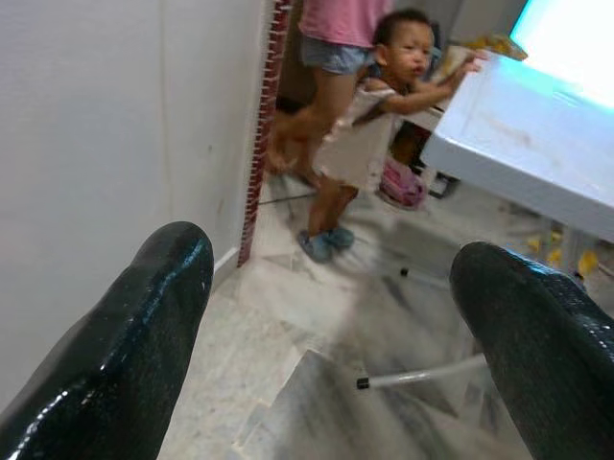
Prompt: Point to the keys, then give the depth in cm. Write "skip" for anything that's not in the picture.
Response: skip

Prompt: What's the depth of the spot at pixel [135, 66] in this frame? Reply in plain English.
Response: Estimated at 58.2 cm.

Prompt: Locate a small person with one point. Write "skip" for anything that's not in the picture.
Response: [368, 125]

